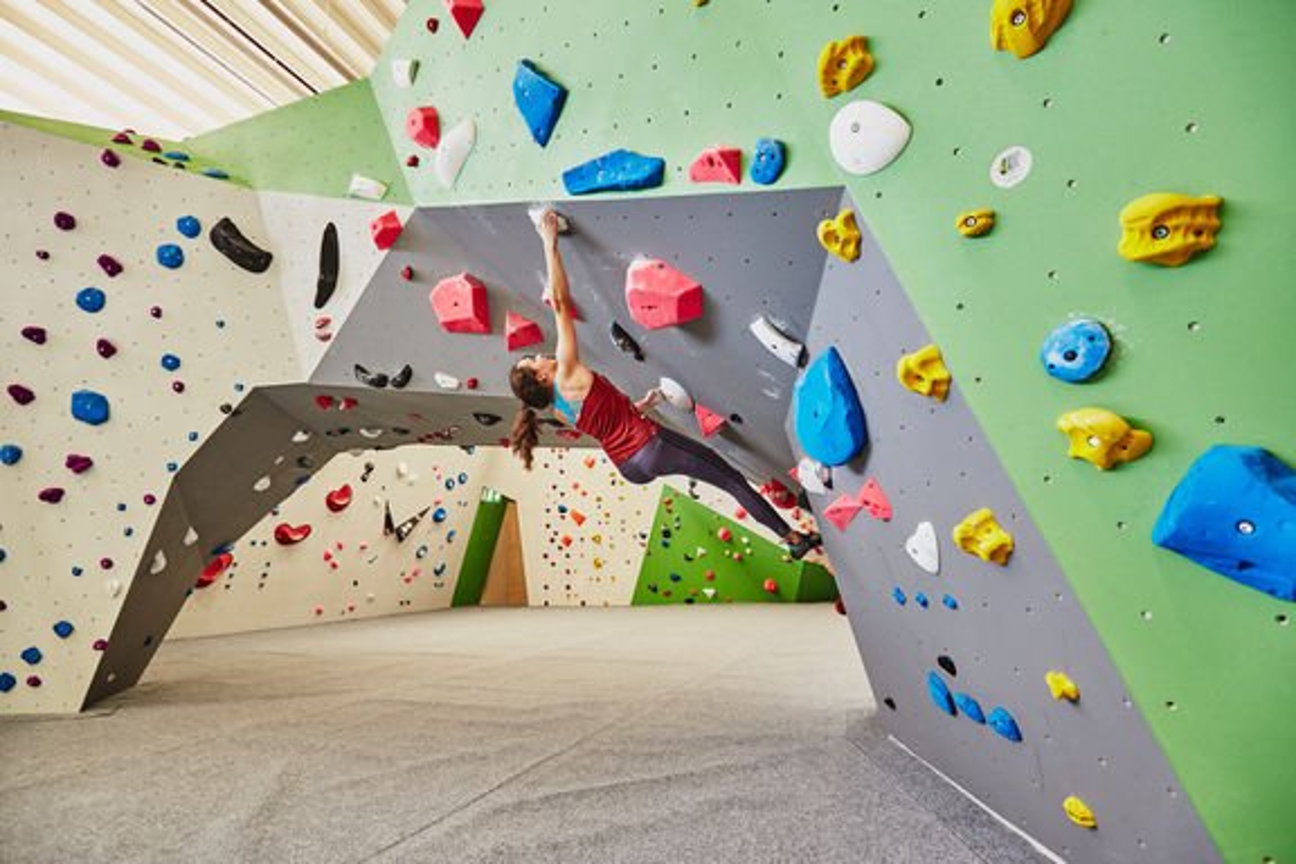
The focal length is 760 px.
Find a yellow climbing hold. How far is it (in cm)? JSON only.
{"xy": [1168, 228], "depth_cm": 165.4}
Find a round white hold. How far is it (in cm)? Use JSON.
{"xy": [867, 136], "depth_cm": 213.6}
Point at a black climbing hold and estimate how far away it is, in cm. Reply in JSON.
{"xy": [327, 266], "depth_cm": 414.5}
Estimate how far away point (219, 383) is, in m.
4.380
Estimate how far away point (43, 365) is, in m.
4.167
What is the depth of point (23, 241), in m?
4.111
